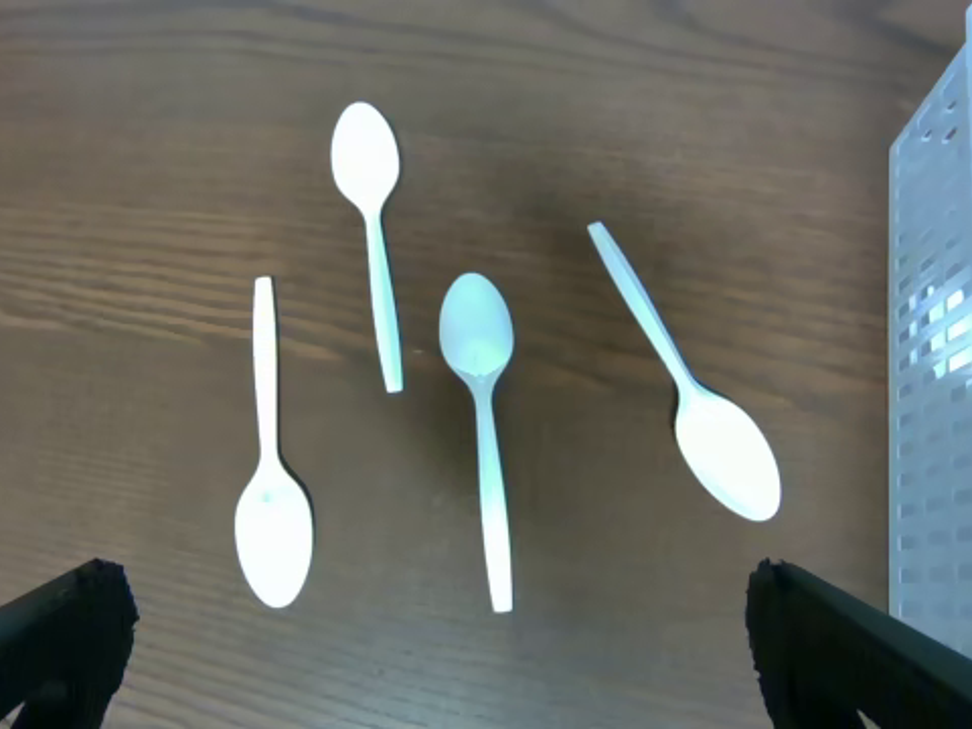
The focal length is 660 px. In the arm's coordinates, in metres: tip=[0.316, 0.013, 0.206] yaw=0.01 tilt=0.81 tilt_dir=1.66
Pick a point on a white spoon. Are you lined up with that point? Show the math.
White spoon: at (272, 517)
Where the gripper would land if lowered straight down: (466, 604)
Offset right in the image ≈ -0.094 m
Offset up in the image ≈ 0.039 m
Image right, in the arm's axes = (cos(yaw), sin(yaw)) = (cos(0.01), sin(0.01)) = (1.000, 0.010)
Image up, in the arm's axes = (-sin(yaw), cos(yaw)) = (-0.010, 1.000)
Move = offset right * image right + offset up * image up = -0.094 * (1.000, 0.010) + 0.039 * (-0.010, 1.000) = (-0.094, 0.038) m
Goal = tip + move = (0.316, 0.013) + (-0.094, 0.038) = (0.222, 0.051) m
Distance to move = sqrt((-0.094)^2 + 0.038^2) = 0.101 m
Lined up (within 0.02 m)? 0.101 >= 0.02, so no
